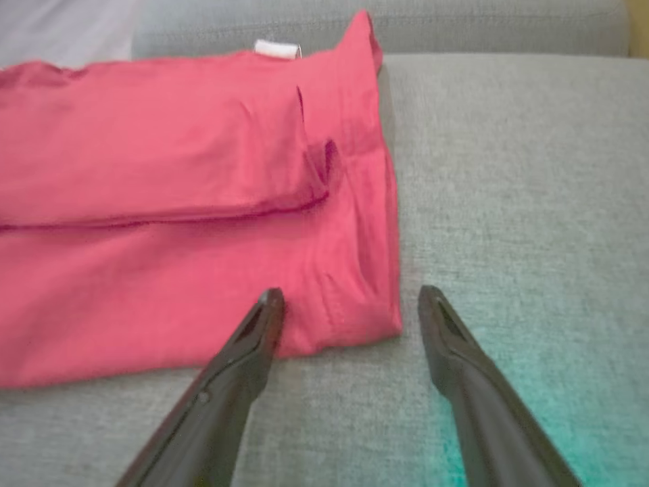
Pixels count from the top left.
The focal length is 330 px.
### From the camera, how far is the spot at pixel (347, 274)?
Measured from the camera, the spot at pixel (347, 274) is 10 centimeters away.

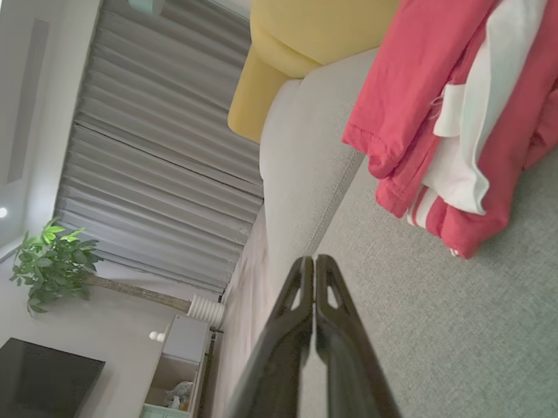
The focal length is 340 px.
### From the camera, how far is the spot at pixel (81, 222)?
Measured from the camera, the spot at pixel (81, 222) is 386 centimeters away.

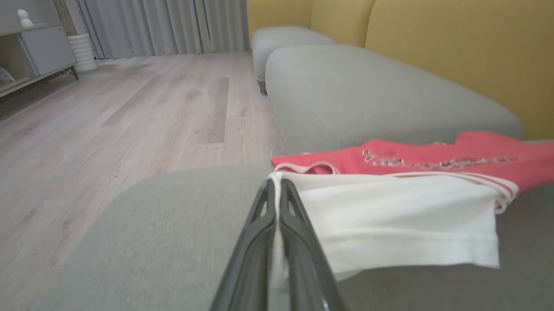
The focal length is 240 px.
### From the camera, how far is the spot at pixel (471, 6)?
Measured from the camera, the spot at pixel (471, 6) is 76 centimeters away.

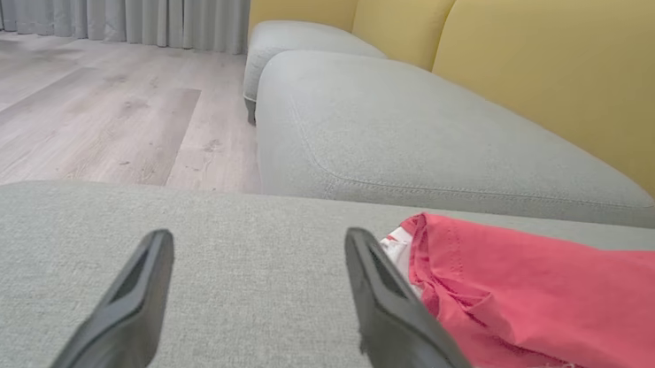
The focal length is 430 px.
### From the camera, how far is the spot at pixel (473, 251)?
Measured from the camera, the spot at pixel (473, 251) is 26 centimeters away.

